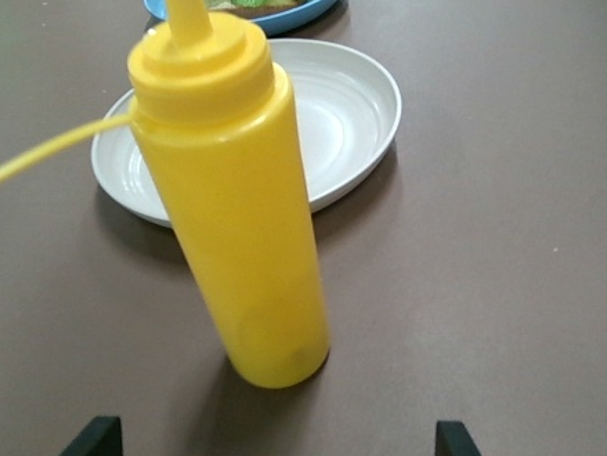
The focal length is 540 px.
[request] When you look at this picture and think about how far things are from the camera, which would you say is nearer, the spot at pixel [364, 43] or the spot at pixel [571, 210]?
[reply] the spot at pixel [571, 210]
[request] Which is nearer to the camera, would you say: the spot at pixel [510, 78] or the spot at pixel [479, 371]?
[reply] the spot at pixel [479, 371]
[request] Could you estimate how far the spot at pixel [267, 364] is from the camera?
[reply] 217 mm
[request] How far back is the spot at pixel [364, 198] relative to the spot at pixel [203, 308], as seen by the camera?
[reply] 41 mm
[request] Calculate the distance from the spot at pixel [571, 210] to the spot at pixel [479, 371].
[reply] 115 mm
